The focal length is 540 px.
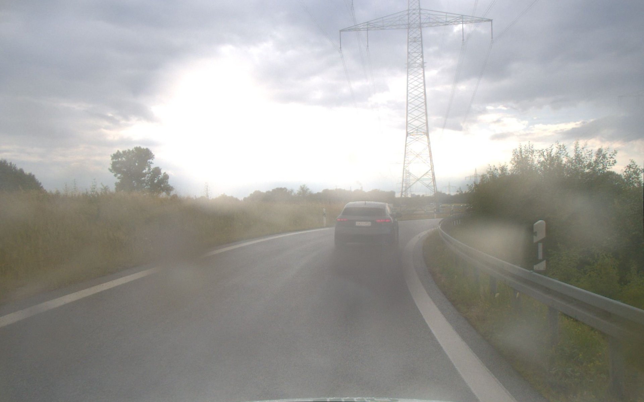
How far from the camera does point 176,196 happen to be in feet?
110

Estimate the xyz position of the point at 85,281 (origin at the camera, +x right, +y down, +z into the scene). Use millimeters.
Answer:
(-4437, 1468, 9936)

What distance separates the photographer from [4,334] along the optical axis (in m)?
6.01

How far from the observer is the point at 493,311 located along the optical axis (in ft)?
24.4

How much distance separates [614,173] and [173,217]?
17630mm

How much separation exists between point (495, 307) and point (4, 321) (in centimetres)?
623

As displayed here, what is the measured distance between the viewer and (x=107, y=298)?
811 centimetres

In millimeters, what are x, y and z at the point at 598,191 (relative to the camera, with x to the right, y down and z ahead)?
(8160, -178, 16298)

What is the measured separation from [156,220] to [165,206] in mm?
1958

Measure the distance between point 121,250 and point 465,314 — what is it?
13.6 metres

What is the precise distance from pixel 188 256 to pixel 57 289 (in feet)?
17.1

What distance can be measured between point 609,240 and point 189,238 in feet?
51.0

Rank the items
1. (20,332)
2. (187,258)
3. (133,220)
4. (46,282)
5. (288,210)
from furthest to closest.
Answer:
(288,210) → (133,220) → (187,258) → (46,282) → (20,332)

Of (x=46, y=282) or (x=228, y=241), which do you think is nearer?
(x=46, y=282)

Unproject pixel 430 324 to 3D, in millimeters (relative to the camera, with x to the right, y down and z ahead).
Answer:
(1357, 1589, 7112)

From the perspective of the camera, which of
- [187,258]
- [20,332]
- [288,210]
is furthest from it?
[288,210]

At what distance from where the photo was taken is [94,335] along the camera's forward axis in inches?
236

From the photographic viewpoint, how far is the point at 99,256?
14097 millimetres

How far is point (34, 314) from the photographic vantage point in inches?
268

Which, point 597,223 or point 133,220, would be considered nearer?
point 597,223

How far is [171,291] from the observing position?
28.9 ft

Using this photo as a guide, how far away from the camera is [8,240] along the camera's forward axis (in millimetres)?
13977

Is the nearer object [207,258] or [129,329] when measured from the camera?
[129,329]
